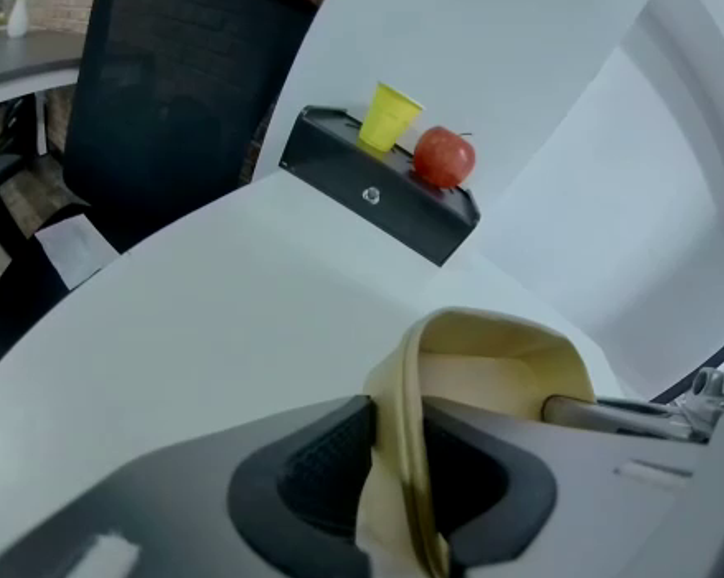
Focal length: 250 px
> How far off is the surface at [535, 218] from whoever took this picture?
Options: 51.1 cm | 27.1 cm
51.1 cm
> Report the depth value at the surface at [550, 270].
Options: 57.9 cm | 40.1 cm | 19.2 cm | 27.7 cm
57.9 cm
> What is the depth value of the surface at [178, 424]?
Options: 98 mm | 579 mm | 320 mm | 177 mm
98 mm
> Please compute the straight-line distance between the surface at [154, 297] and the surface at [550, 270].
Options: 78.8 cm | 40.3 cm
78.8 cm
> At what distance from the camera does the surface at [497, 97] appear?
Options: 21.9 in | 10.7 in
10.7 in
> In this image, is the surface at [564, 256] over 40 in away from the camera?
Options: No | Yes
No
